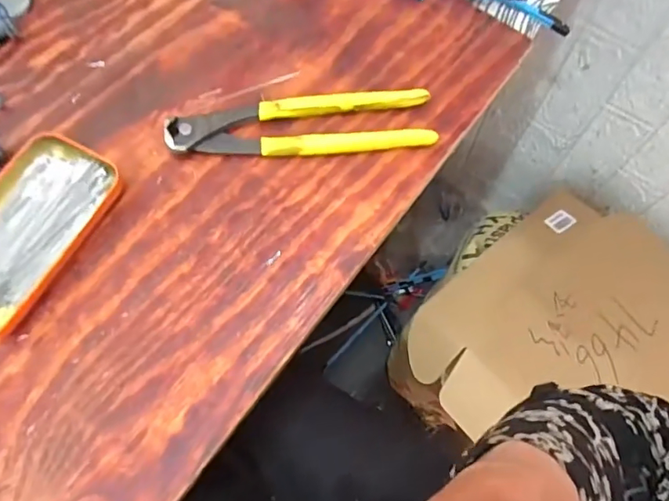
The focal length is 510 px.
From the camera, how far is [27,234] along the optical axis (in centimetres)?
37.9

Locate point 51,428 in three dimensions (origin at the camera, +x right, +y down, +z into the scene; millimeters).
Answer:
(-182, 115, 334)

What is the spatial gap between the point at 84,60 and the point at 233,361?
291mm

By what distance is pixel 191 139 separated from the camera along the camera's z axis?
0.400 metres

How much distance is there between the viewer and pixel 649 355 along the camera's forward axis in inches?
26.43

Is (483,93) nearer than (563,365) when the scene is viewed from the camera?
Yes

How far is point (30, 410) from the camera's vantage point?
13.33 inches

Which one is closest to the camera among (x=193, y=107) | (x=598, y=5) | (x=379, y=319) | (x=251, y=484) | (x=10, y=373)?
(x=10, y=373)

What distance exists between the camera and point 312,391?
0.630m

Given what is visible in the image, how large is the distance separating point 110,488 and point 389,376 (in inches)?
31.01

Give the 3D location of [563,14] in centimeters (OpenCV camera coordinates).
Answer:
(29.7, -30.5, 66.3)

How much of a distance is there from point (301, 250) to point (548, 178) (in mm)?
712

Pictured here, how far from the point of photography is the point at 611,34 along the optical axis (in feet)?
2.128

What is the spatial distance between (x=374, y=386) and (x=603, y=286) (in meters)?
0.545

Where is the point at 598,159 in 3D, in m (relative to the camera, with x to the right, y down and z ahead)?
(0.432, -0.149, 0.825)

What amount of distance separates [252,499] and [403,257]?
677 millimetres

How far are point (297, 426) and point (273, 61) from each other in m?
0.407

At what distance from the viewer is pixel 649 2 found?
59.1 centimetres

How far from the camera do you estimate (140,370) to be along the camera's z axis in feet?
1.132

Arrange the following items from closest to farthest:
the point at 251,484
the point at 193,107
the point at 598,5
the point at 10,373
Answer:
1. the point at 10,373
2. the point at 193,107
3. the point at 251,484
4. the point at 598,5

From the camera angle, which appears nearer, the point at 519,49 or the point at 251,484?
the point at 519,49

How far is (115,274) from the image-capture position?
1.224 ft
